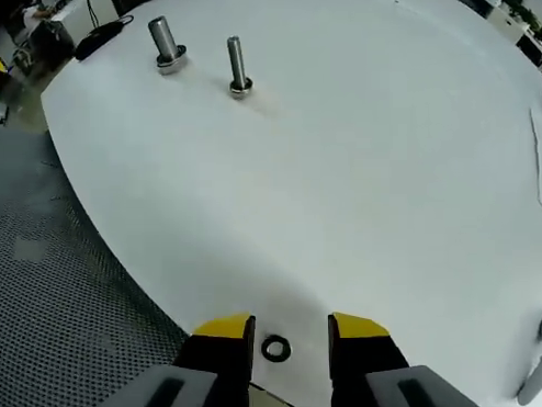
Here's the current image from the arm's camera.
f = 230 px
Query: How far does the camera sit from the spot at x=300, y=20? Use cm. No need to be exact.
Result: 23 centimeters.
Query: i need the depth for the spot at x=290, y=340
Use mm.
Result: 128 millimeters.
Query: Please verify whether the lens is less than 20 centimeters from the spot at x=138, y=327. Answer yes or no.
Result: Yes.
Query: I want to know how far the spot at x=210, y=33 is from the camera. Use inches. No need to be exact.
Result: 9 inches.
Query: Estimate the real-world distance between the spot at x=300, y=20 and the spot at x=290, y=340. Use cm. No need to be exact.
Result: 35 centimeters.
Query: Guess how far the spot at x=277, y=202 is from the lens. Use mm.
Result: 157 millimeters.
